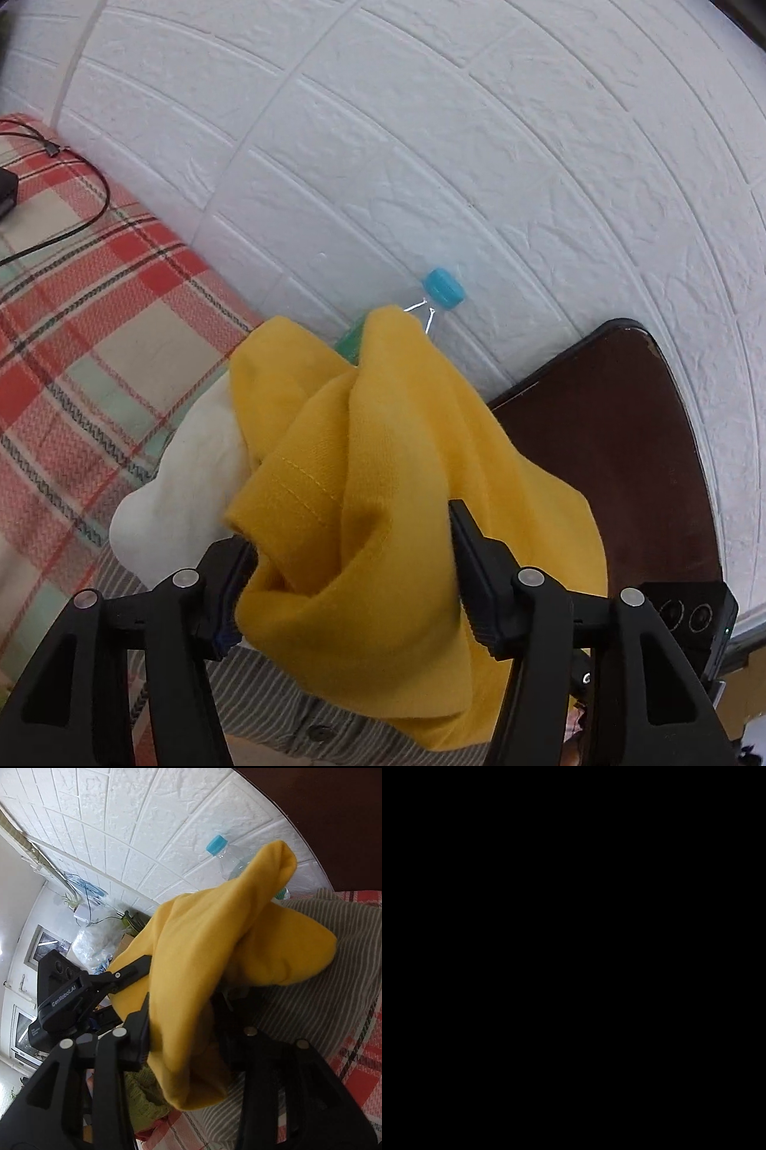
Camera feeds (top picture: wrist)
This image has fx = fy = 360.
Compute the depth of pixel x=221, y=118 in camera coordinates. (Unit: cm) Close to 20.2 centimeters.
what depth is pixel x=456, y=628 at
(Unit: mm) Approximately 83 millimeters.
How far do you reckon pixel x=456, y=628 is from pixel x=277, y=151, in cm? About 28.9 centimeters.
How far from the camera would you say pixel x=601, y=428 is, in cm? Pixel x=601, y=428 sits about 27.2 centimeters away.
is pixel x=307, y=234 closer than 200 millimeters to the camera No
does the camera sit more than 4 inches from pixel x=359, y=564 No
